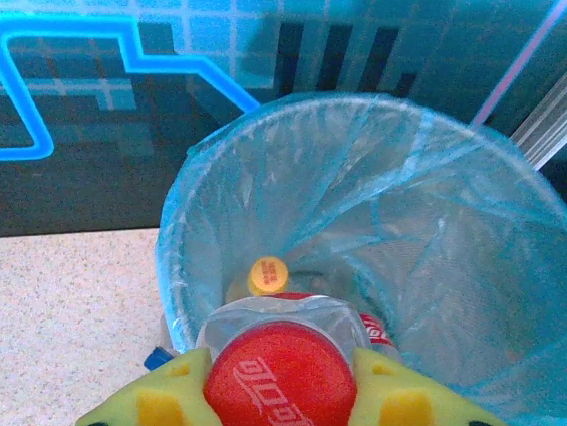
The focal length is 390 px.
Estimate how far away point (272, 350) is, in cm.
7.4
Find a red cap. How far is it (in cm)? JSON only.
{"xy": [281, 386], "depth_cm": 7.4}
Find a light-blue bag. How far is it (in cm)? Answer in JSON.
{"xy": [327, 170], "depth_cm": 32.1}
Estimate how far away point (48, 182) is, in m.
0.44
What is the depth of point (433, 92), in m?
0.41
